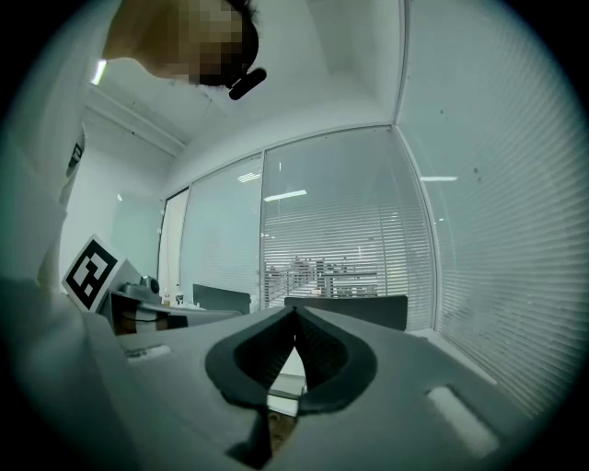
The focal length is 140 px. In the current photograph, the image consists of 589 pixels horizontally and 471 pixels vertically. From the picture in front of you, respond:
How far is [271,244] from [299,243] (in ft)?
0.763

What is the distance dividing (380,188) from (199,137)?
298.6cm

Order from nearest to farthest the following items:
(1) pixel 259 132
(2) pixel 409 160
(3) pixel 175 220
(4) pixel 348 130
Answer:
(2) pixel 409 160
(4) pixel 348 130
(1) pixel 259 132
(3) pixel 175 220

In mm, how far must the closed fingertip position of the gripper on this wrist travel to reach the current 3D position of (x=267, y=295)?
1021

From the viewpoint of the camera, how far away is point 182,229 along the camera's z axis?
61.27 inches

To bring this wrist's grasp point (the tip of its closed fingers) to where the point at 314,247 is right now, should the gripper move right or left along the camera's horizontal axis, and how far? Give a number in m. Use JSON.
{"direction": "right", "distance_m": 0.144}

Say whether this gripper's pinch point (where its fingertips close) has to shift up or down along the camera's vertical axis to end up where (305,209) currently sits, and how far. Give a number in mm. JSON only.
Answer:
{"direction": "up", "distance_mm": 252}

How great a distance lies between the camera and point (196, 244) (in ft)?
4.623

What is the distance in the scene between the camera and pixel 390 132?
90.8cm

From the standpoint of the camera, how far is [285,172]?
116.7cm

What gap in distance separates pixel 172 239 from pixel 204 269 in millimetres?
984

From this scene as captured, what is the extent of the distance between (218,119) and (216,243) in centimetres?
225.4

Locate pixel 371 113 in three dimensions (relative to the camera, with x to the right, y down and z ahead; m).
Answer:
(0.734, -1.170, 0.987)

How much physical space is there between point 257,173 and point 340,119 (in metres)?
0.976

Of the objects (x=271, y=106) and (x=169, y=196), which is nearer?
(x=271, y=106)

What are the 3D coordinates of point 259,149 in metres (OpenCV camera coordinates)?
(-0.373, -0.908, 1.316)

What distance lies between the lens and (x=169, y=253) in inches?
64.94

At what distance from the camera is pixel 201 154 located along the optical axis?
5.830 ft

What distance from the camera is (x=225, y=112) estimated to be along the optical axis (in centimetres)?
167.1

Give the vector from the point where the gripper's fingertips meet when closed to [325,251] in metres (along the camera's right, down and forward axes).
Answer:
(0.215, 0.055, 0.828)

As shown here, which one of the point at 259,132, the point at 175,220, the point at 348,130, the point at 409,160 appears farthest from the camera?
the point at 175,220

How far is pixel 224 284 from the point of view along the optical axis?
1162 mm

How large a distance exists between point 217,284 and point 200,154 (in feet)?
6.598

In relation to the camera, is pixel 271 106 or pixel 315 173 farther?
pixel 271 106

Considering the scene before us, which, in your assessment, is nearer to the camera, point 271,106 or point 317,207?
point 317,207

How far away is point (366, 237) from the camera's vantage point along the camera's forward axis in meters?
0.855

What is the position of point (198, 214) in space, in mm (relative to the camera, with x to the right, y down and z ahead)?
(-1161, -253, 1492)
